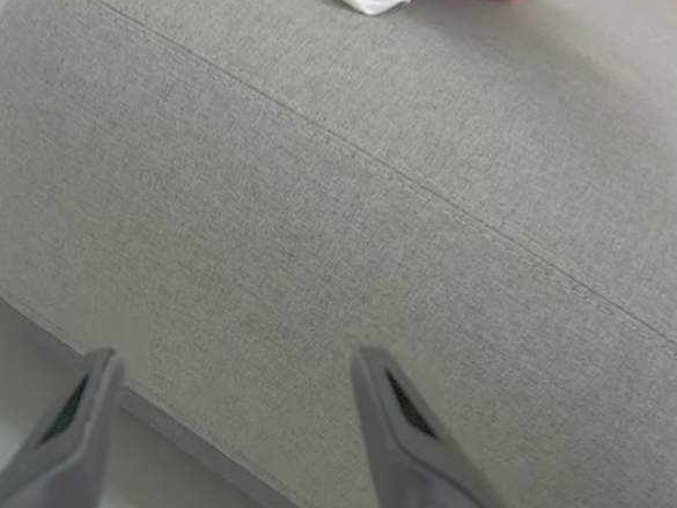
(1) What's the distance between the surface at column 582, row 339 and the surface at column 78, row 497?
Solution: About 9.6 inches.
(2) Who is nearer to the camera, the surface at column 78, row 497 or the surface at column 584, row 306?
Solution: The surface at column 78, row 497.
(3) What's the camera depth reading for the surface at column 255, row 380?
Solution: About 12.4 inches.
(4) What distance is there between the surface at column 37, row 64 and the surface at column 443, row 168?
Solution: About 8.5 inches.
